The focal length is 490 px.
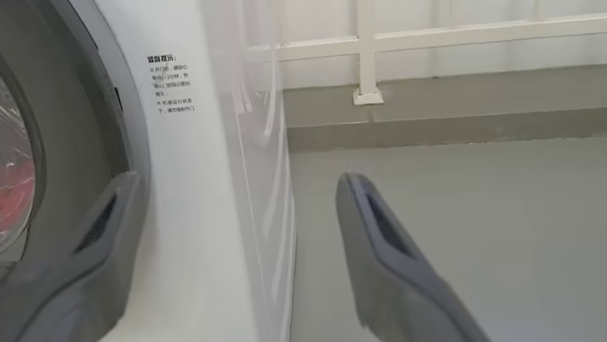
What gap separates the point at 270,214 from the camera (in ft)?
2.05

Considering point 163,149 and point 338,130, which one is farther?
point 338,130

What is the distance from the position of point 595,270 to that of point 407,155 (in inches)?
19.23

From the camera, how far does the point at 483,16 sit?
1.38 metres

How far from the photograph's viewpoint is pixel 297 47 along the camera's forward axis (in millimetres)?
1329

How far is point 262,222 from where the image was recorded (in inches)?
21.67

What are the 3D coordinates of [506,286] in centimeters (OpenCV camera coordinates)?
(32.1, 18.6, 85.2)

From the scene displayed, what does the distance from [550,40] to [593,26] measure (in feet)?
0.54

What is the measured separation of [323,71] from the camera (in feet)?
4.84

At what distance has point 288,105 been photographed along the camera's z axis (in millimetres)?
1394

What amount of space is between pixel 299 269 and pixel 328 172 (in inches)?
13.97

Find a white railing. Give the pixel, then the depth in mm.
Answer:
(451,29), 1324 mm

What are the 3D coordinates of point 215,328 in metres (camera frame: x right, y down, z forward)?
(-0.090, 0.157, 0.484)

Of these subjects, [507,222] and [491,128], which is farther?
[491,128]

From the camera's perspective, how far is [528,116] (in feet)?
4.09

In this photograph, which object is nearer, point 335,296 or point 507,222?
point 335,296

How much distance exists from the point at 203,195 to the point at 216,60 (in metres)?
0.12

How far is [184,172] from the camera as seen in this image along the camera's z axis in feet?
1.30
